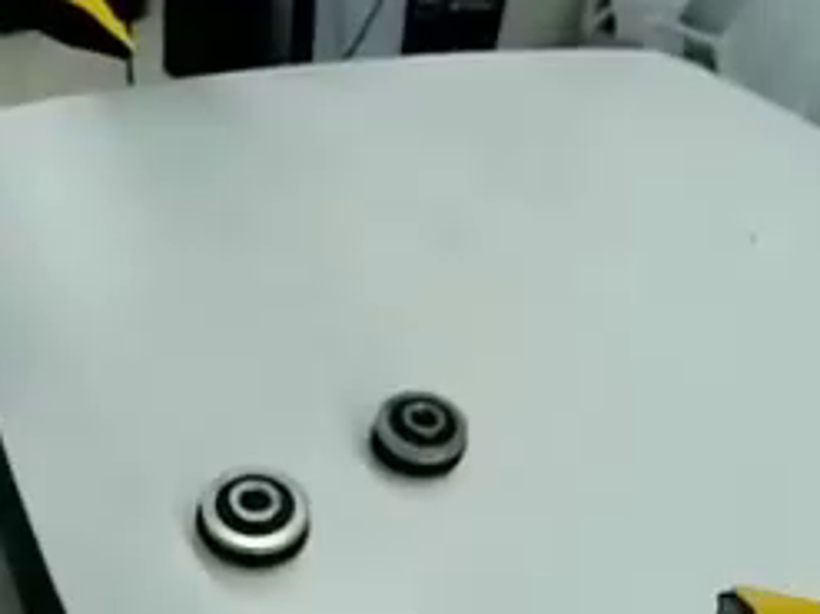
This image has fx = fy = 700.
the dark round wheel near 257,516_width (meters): 0.042
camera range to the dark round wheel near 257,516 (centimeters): 25.2
